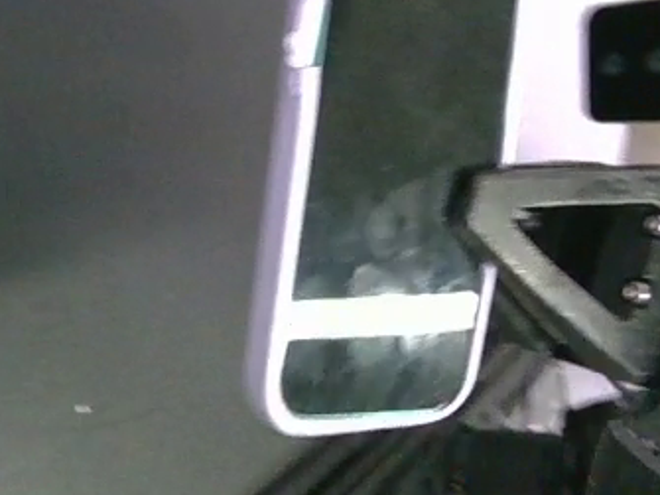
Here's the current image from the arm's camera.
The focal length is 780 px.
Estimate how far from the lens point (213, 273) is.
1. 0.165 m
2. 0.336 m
2. 0.336 m
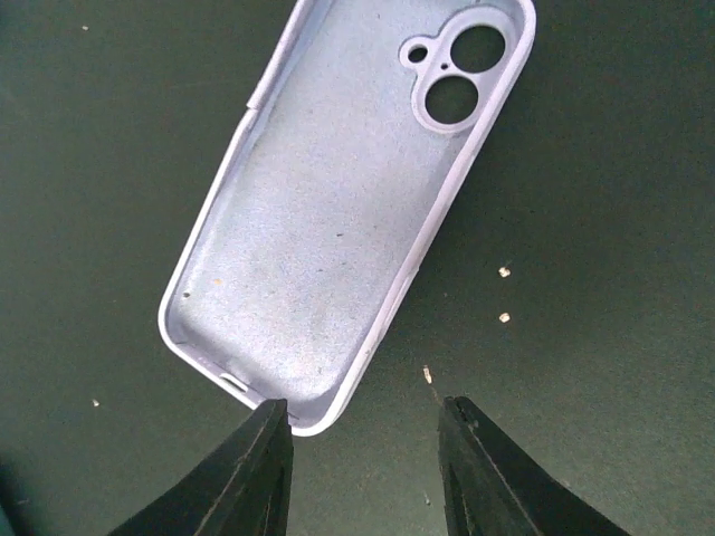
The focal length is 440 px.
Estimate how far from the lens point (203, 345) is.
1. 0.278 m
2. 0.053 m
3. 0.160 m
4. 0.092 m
3. 0.160 m
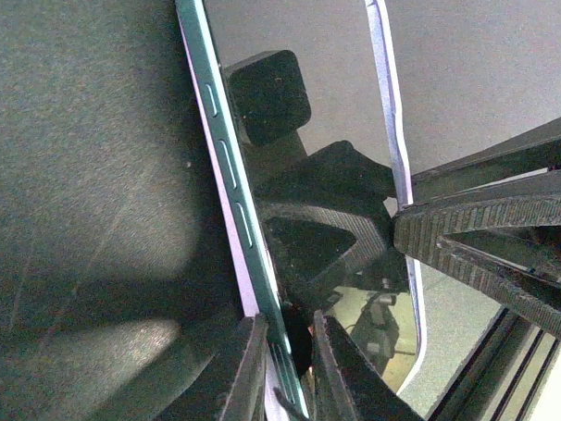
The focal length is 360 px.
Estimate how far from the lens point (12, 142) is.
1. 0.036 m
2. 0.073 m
2. 0.073 m
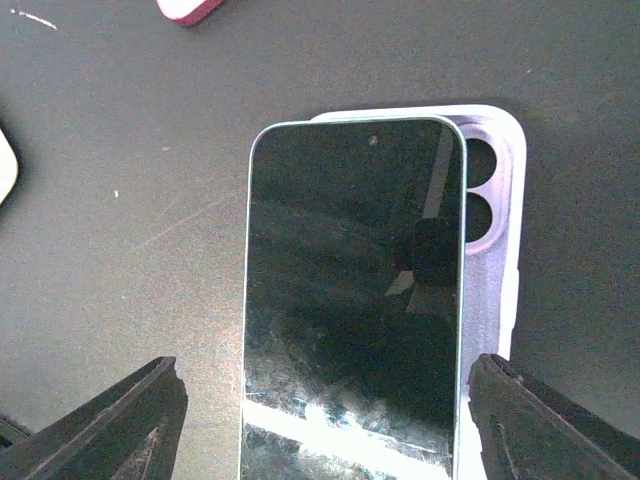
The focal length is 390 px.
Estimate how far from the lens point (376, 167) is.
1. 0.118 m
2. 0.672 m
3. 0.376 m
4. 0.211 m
1. 0.118 m
